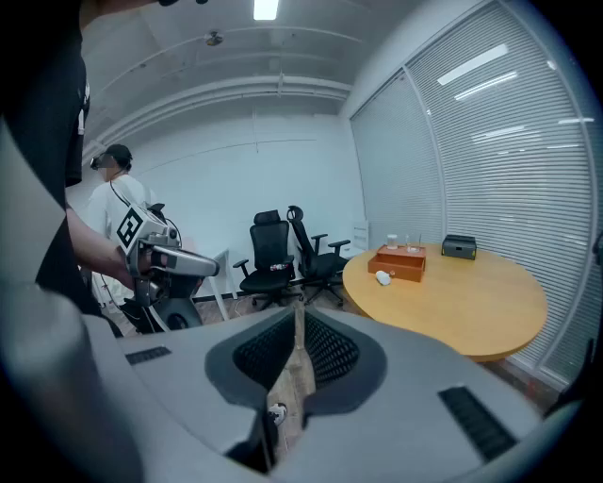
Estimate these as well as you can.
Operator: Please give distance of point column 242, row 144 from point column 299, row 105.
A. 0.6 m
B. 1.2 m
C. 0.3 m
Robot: B
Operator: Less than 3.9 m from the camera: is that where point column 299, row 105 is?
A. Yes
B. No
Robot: A
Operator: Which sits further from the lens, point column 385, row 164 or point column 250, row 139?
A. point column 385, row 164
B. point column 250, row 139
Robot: B
